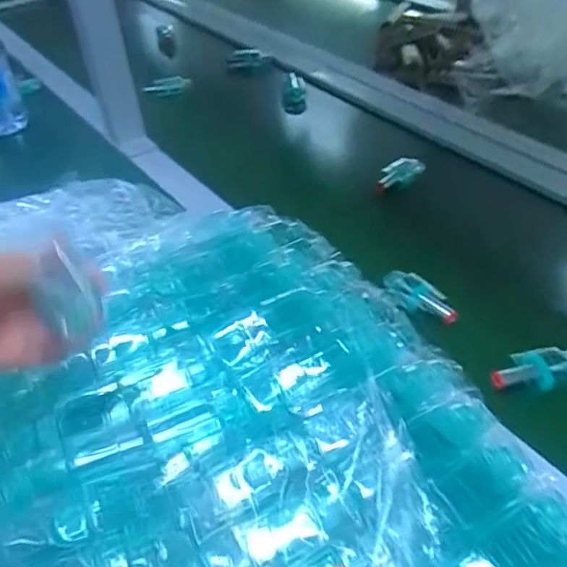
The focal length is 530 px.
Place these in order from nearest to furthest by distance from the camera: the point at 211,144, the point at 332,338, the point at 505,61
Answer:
the point at 332,338
the point at 505,61
the point at 211,144

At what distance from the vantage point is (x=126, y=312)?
0.426m

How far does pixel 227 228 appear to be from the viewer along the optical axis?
1.654 ft

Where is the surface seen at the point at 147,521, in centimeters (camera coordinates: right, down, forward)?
(-7.8, 13.7, 30.8)

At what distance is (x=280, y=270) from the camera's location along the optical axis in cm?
46.0

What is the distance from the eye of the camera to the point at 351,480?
340 mm

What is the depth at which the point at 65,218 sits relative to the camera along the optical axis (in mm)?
436

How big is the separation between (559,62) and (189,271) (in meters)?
0.657

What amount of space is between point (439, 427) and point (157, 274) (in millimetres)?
254

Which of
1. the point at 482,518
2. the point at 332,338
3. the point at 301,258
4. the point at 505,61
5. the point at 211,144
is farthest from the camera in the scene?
the point at 211,144

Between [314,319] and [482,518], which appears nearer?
[482,518]

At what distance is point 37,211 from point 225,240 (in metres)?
0.161

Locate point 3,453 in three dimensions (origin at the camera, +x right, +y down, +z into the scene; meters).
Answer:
(-0.178, 0.109, 0.340)

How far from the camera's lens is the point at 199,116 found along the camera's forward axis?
108.4 centimetres

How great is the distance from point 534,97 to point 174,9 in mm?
1128

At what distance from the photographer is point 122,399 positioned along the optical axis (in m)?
0.368

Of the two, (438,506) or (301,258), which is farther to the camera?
(301,258)

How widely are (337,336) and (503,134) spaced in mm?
499

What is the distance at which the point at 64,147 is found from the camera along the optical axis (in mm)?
816

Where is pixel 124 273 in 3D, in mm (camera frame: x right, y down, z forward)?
(-134, -9, 449)

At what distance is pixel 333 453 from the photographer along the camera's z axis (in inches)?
14.03

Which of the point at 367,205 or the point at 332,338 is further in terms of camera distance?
the point at 367,205

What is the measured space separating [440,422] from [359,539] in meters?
0.106
